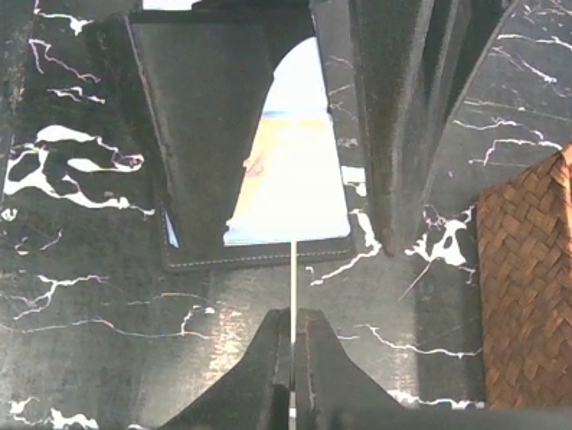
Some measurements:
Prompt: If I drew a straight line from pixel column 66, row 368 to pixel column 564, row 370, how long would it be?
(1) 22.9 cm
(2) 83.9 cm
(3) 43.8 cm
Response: (1) 22.9 cm

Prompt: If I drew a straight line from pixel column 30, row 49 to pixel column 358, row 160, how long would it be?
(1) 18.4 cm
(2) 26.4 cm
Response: (1) 18.4 cm

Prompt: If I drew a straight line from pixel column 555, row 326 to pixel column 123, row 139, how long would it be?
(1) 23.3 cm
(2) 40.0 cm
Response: (1) 23.3 cm

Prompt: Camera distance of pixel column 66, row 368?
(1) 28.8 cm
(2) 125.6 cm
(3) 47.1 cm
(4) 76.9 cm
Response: (1) 28.8 cm

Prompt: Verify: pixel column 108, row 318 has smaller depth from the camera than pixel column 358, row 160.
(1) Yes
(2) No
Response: (1) Yes

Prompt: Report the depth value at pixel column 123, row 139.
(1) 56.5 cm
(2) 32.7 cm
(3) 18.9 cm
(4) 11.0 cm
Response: (2) 32.7 cm

